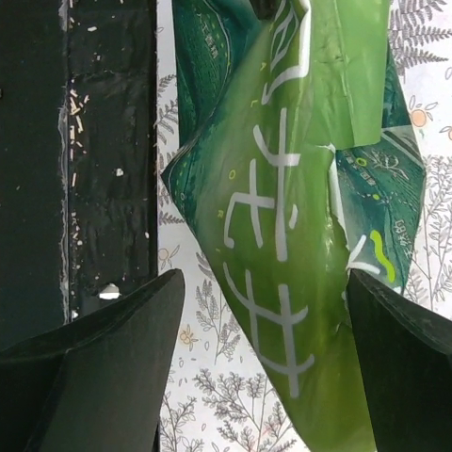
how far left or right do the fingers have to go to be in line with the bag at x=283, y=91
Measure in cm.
Just about 0.6cm to the right.
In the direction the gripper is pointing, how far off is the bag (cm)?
I'd say 2.1cm.
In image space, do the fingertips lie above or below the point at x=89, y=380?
In the photo, the fingertips are above the point at x=89, y=380.
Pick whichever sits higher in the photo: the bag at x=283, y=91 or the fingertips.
In the photo, the bag at x=283, y=91 appears higher than the fingertips.
